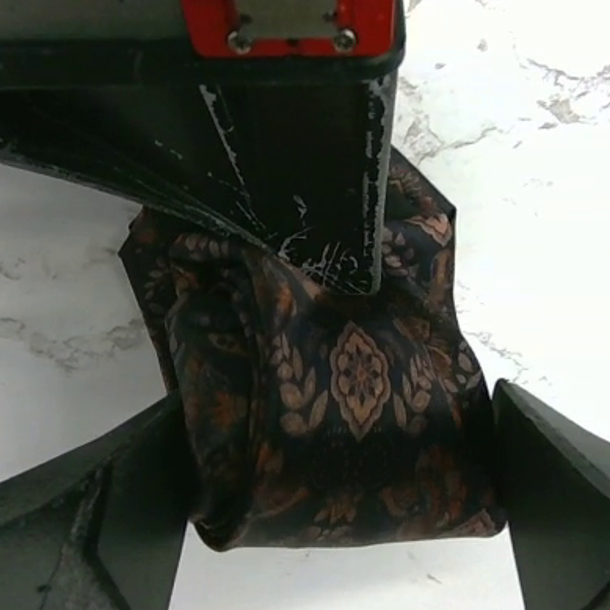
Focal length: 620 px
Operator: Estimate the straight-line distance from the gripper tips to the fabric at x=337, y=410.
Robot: 3.3 centimetres.
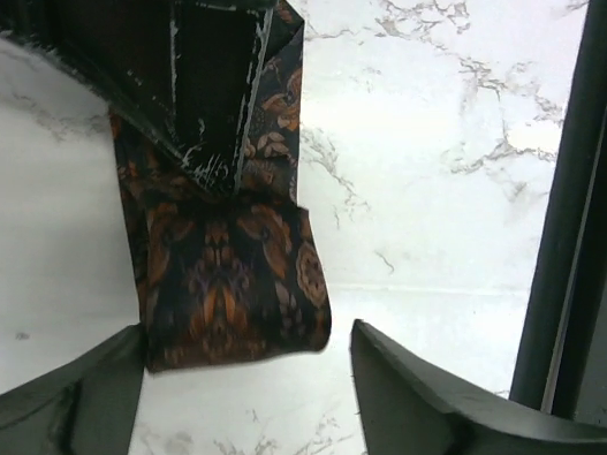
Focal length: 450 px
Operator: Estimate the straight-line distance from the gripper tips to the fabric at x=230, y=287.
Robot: 1.8 centimetres.
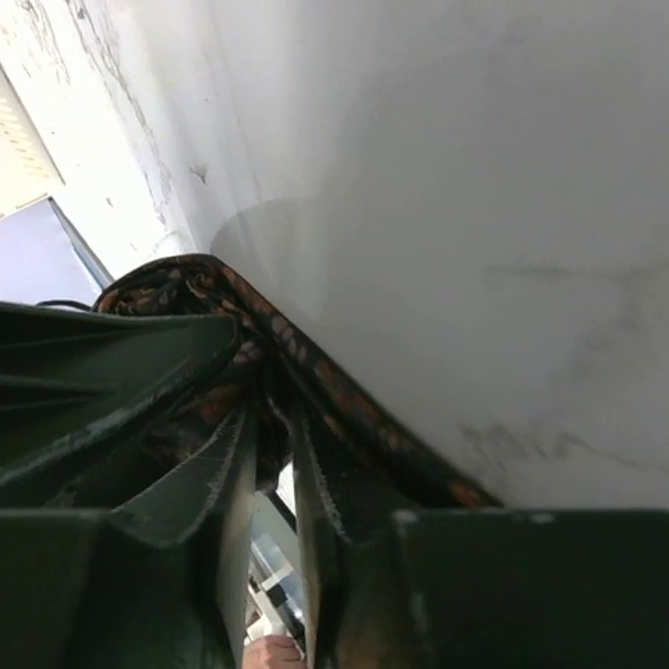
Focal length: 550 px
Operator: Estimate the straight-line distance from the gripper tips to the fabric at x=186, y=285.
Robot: 4.6 centimetres.
